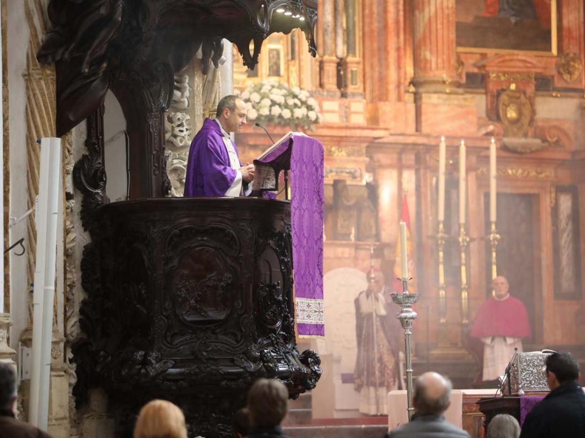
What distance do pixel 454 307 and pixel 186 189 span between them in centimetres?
1890

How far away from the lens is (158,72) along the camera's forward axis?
19.0 m

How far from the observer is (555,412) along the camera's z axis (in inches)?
444

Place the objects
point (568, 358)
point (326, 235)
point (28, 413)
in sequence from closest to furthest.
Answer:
point (568, 358)
point (28, 413)
point (326, 235)

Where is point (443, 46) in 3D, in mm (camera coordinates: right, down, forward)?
(2277, -2605, 37243)

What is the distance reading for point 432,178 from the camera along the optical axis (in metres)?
36.6

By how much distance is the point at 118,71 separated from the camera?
18238 mm

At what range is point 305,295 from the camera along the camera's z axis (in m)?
16.7

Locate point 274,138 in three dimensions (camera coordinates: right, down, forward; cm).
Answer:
(-25, -113, 3469)

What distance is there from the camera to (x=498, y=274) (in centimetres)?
3740

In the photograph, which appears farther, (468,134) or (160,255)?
(468,134)

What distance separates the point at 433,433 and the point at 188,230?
658 centimetres

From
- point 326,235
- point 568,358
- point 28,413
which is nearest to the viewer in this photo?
point 568,358

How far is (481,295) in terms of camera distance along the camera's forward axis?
120ft

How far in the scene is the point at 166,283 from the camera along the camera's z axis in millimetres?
16128

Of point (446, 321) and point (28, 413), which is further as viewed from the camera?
point (446, 321)

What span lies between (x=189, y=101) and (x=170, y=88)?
0.95 m

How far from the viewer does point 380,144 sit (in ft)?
119

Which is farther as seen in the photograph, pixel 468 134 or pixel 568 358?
pixel 468 134

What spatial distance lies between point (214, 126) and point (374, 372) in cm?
1483

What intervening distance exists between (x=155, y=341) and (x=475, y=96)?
22.5 metres

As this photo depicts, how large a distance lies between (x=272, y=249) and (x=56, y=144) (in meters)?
3.72

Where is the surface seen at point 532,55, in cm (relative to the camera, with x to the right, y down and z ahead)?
(374, -256, 3849)
